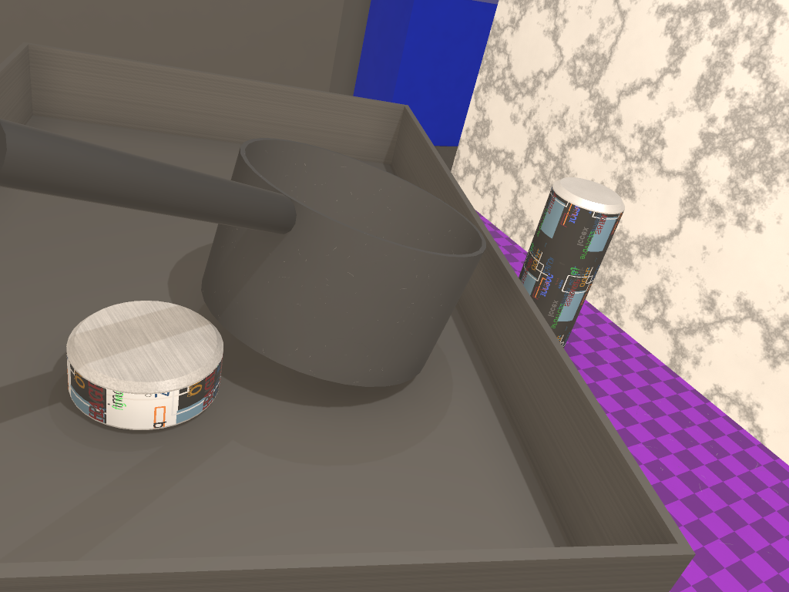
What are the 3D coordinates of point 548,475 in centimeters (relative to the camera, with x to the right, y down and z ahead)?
(9.2, 10.7, 39.9)

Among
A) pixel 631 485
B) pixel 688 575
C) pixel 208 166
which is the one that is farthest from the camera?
pixel 208 166

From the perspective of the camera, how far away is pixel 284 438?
15.39 inches

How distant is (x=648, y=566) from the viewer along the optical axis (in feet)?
0.939

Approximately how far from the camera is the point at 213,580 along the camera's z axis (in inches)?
9.27

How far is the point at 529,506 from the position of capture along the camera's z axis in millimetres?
388

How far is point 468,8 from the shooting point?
255.7 cm

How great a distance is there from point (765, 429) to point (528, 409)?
1.318ft

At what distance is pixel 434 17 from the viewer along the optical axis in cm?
250.6

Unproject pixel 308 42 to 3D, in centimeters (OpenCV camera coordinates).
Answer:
(-12.7, -37.3, 98.9)

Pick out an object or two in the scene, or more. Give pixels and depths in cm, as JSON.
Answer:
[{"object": "pot", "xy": [307, 259], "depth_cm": 37.0}]

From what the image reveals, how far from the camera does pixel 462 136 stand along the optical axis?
41.93 inches

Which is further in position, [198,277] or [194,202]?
[198,277]

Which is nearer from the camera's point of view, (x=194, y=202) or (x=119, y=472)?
(x=194, y=202)

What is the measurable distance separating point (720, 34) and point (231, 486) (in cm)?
65.4

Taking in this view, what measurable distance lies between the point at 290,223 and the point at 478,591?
0.204 m

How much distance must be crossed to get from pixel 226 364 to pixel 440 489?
6.23 inches

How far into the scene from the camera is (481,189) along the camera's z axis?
103.8 cm
